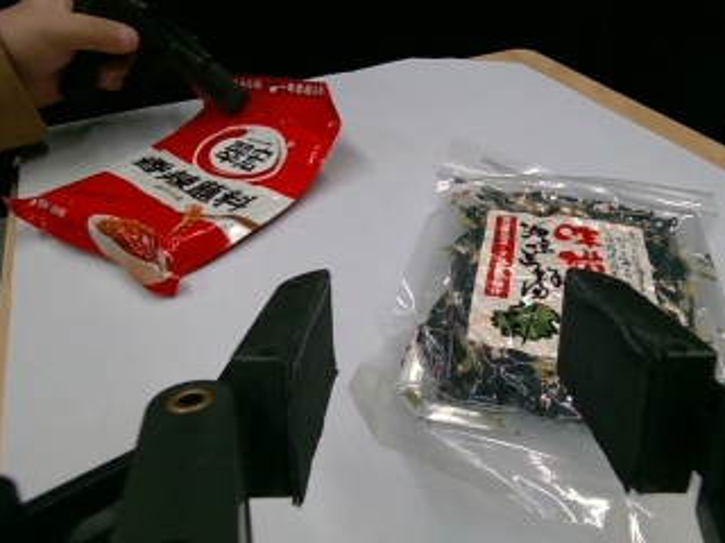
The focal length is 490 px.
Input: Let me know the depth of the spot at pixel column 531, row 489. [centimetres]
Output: 19.6 centimetres
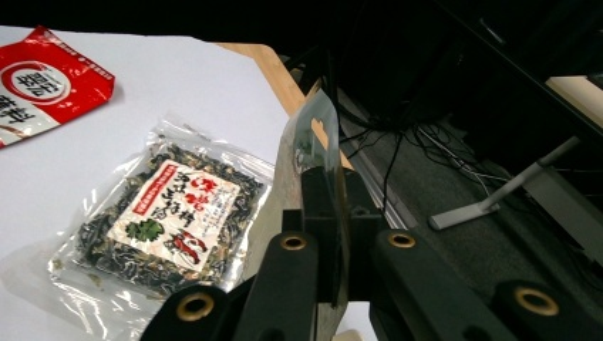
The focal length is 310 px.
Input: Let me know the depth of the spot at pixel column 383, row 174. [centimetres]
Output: 156.7 centimetres
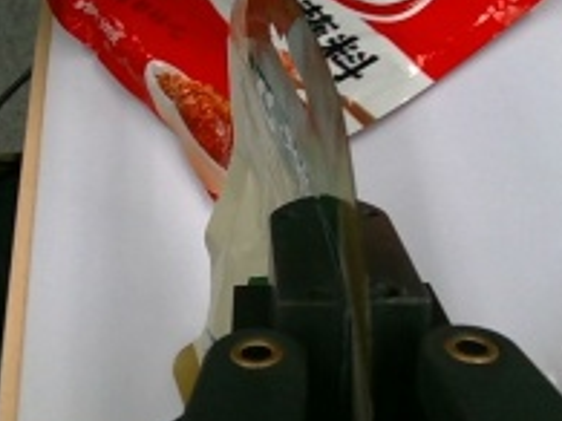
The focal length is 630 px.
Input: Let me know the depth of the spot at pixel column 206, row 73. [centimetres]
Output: 27.3 centimetres
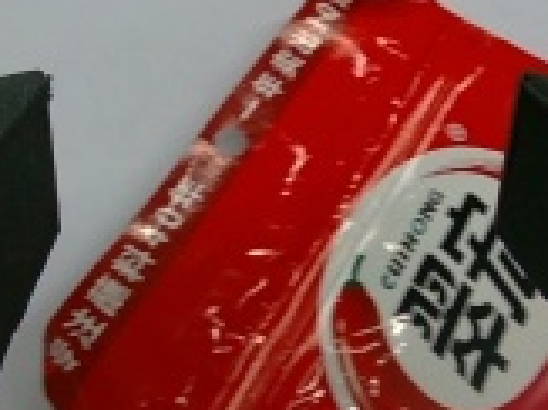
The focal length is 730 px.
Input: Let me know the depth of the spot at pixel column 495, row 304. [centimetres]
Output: 17.5 centimetres
